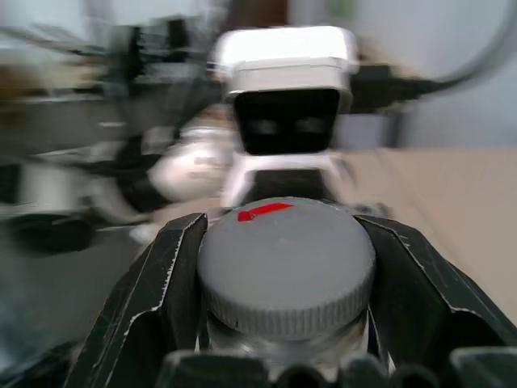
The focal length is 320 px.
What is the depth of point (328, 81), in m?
0.113
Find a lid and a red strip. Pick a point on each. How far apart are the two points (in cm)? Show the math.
Lid: pixel (286, 264), depth ≈ 7.8 cm
Red strip: pixel (248, 214), depth ≈ 9.6 cm
Gap across the image ≈ 1.5 cm
Depth gap = 9.6 − 7.8 = 1.8 cm
Total distance = √(gap across the image² + depth gap²) = √(1.5² + 1.8²) = 2.3 cm
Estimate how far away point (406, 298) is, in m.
0.066
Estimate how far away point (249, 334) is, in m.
0.072
